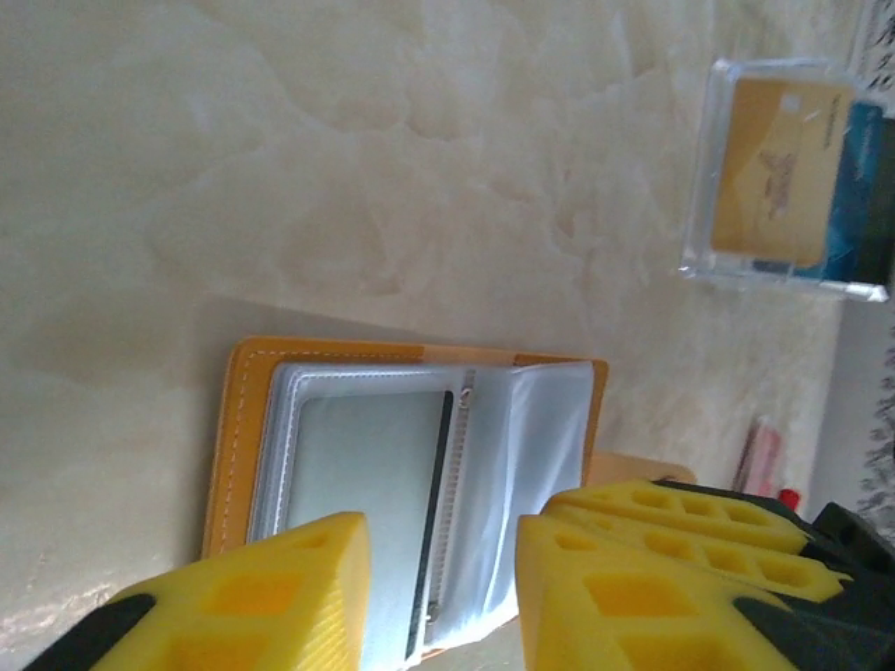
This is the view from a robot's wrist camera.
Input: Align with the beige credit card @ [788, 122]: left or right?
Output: right
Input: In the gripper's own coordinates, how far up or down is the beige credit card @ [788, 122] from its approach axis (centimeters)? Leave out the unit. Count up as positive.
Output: 5.1
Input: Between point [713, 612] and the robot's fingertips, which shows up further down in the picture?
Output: point [713, 612]
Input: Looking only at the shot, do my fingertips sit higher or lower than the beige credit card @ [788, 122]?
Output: lower
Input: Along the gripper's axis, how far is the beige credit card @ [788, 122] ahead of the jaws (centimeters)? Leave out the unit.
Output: 22.1
